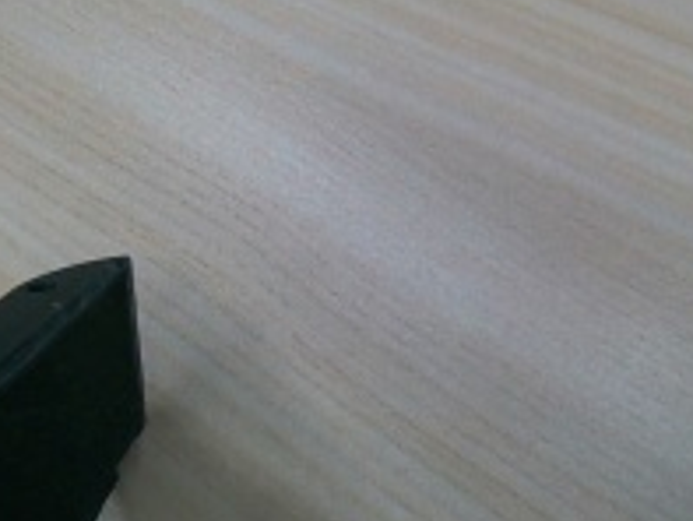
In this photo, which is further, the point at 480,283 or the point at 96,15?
the point at 96,15

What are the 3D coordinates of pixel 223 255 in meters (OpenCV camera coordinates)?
(-0.017, -0.001, 0.112)

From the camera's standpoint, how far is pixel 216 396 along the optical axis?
0.340 ft

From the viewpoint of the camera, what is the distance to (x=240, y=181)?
117mm

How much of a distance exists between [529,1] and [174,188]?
6.7 cm

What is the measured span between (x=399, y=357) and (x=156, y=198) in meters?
0.044

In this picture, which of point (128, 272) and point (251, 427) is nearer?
point (128, 272)

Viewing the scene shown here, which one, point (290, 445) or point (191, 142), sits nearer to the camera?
point (290, 445)

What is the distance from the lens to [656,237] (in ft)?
0.354

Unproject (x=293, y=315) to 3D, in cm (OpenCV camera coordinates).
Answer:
(-0.7, 0.7, 10.7)

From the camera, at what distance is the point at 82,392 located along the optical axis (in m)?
0.073

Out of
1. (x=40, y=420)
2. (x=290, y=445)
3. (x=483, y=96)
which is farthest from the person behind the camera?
(x=483, y=96)

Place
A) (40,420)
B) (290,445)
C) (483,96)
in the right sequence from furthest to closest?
(483,96), (290,445), (40,420)

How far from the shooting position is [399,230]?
0.112 m

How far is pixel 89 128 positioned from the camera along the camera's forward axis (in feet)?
0.404

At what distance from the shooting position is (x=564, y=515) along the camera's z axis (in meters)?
0.094

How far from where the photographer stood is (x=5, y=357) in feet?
0.209

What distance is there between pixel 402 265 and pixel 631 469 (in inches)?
1.60

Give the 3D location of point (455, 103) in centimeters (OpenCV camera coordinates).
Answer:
(1.8, -2.5, 12.0)

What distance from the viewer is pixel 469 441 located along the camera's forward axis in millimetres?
98

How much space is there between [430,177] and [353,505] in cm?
4.8

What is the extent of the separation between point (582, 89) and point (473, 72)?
0.018 metres
